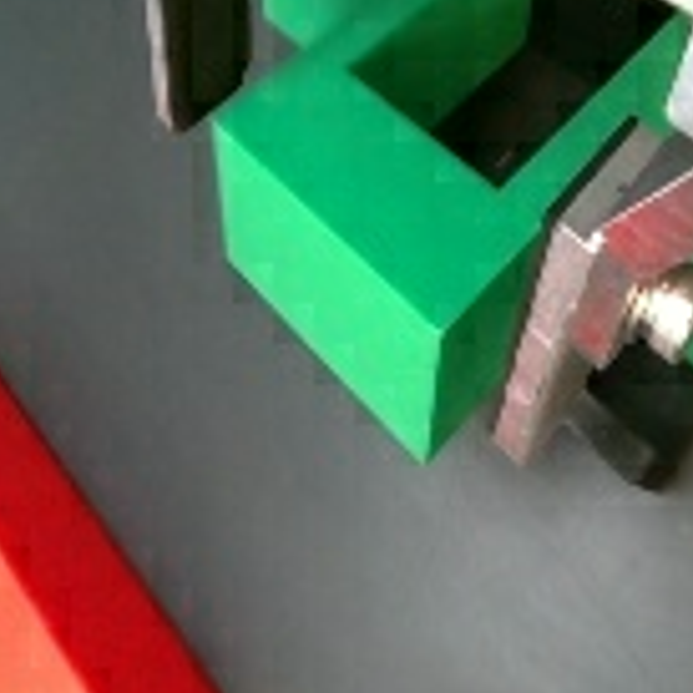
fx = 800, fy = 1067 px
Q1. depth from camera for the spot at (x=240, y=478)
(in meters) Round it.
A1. 0.26 m

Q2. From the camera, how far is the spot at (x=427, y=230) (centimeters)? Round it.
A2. 15 cm

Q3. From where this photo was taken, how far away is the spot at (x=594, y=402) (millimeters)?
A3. 168 mm

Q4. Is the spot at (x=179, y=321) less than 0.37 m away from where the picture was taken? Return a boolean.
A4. True

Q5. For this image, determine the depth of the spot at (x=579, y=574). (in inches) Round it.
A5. 8 in

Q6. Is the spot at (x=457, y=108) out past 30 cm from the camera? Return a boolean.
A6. False

